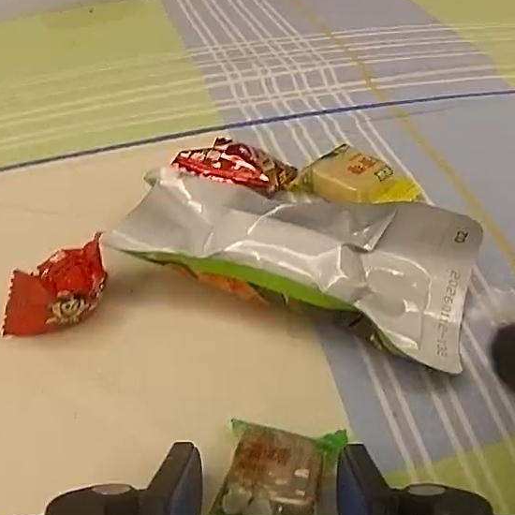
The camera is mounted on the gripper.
Would a person carrying the red-wrapped snack over to the silver snack pouch have to move it toward the right or the left side of the photo? right
To bring the silver snack pouch to the red candy seen at (57, 292), is the motion to the right or to the left in the image? left
With respect to the yellow candy seen at (352, 175), what is the relative position of the green-wrapped candy seen at (274, 493) along the camera's left/right, up/down and forward/back axes? [m] left 0.028 / down 0.086 / back 0.098
